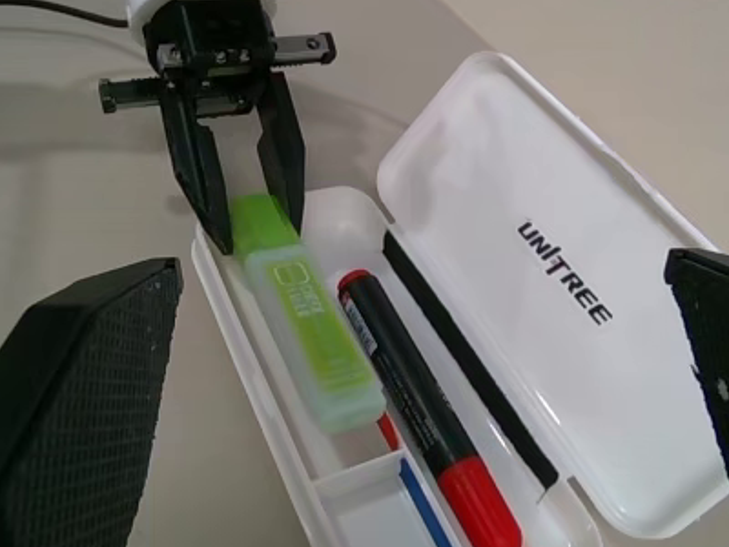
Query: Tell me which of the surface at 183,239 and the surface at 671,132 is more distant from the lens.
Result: surface at 671,132
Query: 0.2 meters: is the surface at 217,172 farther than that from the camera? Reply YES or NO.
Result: YES.
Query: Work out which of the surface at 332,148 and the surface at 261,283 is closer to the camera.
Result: surface at 261,283
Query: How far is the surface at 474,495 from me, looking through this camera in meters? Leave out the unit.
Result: 0.256
